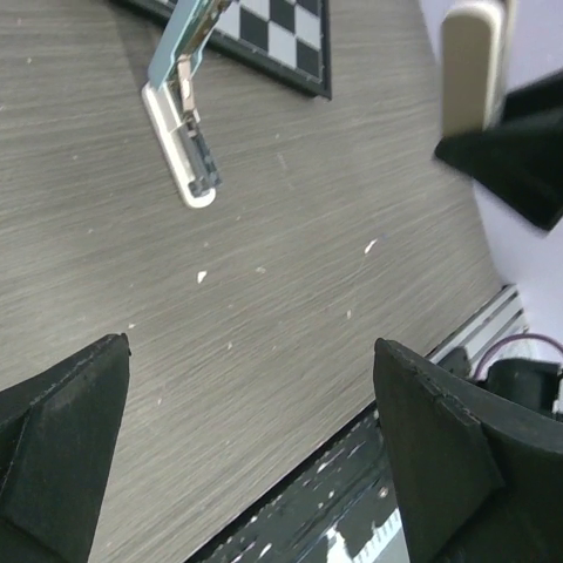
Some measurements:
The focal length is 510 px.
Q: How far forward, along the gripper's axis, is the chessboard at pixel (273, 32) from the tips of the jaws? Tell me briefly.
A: About 0.408 metres, forward only.
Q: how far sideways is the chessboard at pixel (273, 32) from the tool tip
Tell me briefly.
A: 0.018 metres to the right, roughly.
